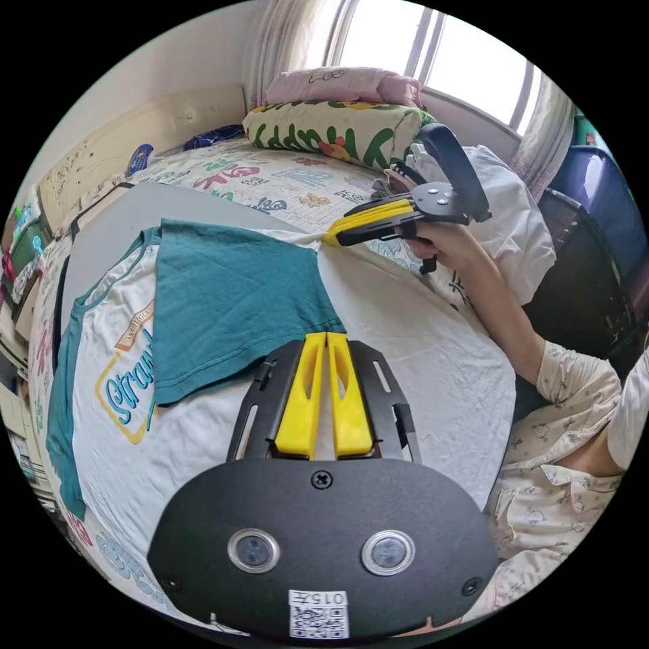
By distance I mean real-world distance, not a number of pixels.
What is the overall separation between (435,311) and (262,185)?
21.68 inches

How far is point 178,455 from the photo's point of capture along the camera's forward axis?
0.134 m

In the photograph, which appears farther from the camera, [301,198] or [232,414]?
[301,198]

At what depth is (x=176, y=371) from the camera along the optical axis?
172 millimetres

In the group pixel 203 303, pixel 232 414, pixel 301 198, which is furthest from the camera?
pixel 301 198

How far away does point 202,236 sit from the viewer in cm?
27.2

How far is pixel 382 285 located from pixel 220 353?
9.55 inches

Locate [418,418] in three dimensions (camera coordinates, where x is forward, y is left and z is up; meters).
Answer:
(0.193, -0.105, -0.103)

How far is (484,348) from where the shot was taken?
25.8 centimetres

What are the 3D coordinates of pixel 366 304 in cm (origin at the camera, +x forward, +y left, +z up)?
(25.8, -5.3, 3.6)

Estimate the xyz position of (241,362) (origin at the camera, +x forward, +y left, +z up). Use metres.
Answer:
(0.193, 0.096, -0.035)

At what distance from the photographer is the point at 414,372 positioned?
0.725ft

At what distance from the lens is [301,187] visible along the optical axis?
445 millimetres

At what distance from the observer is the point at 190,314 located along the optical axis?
0.681ft

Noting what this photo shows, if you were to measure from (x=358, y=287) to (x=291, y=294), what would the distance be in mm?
99

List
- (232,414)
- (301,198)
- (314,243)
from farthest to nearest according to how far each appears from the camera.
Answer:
1. (301,198)
2. (314,243)
3. (232,414)

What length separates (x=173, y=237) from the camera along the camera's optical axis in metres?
0.267

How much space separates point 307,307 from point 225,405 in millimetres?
149

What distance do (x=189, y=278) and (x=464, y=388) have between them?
0.428m

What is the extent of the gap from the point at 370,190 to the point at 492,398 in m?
0.634

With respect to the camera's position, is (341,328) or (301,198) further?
(301,198)

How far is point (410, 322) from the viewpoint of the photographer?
0.256m

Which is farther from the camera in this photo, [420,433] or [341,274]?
[341,274]
